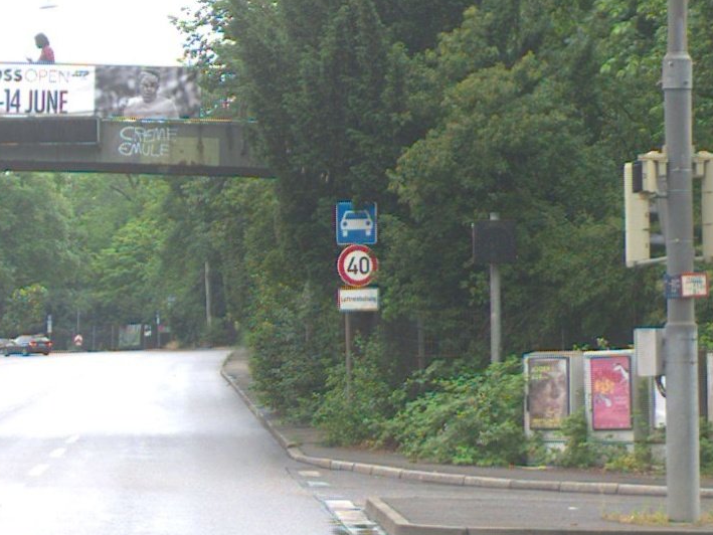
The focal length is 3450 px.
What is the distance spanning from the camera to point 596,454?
1655 inches

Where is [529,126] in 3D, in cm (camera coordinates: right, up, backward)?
(229, 186, -4595)

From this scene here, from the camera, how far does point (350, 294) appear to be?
2204 inches

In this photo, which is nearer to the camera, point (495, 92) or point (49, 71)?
point (495, 92)

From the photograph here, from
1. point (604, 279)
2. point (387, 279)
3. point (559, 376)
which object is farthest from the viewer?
point (387, 279)

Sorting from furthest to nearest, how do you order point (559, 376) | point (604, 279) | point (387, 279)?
point (387, 279)
point (604, 279)
point (559, 376)

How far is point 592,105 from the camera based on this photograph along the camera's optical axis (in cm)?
4835

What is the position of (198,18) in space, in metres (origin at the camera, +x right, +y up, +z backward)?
(-2.66, 4.17, -58.17)

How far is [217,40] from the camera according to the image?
58232mm

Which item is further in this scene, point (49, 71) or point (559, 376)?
point (49, 71)

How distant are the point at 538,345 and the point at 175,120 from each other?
36.8 feet

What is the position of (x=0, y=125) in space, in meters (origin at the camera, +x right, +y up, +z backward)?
(-6.17, 2.45, -59.69)

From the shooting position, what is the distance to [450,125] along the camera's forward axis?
4836 cm

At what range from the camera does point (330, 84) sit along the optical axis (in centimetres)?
5001

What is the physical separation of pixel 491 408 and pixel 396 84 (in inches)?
283

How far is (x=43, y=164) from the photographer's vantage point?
62654 mm

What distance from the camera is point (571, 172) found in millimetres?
48475

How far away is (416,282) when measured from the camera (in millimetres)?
48049

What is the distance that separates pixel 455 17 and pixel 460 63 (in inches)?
38.0

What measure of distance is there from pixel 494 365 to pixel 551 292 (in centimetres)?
126

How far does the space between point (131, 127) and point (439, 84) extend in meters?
12.4

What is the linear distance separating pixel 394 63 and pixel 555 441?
333 inches

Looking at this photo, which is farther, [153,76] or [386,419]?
[153,76]
